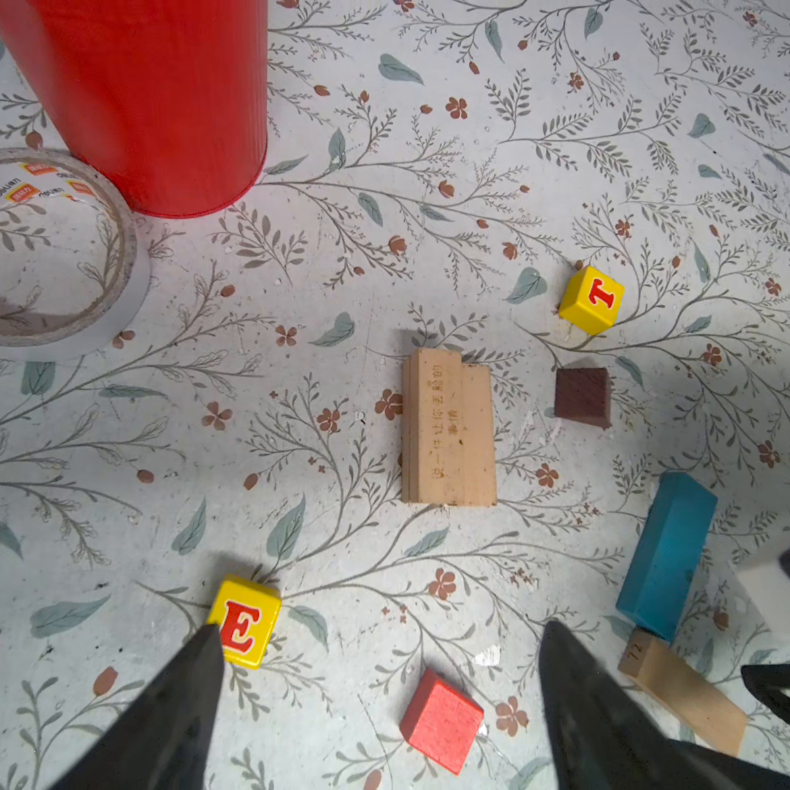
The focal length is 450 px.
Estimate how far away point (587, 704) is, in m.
0.07
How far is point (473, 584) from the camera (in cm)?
24.7
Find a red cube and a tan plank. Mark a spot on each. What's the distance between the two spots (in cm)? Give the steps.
Red cube: at (443, 717), depth ≈ 21.6 cm
Tan plank: at (650, 665), depth ≈ 24.9 cm
Gap in the image plane ≈ 12.1 cm
Depth gap = 24.9 − 21.6 = 3.3 cm
Distance = √(gap in the image plane² + depth gap²) = √(12.1² + 3.3²) = 12.5 cm
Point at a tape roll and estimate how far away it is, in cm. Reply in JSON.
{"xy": [26, 253], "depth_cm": 22.2}
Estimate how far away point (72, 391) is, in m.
0.22
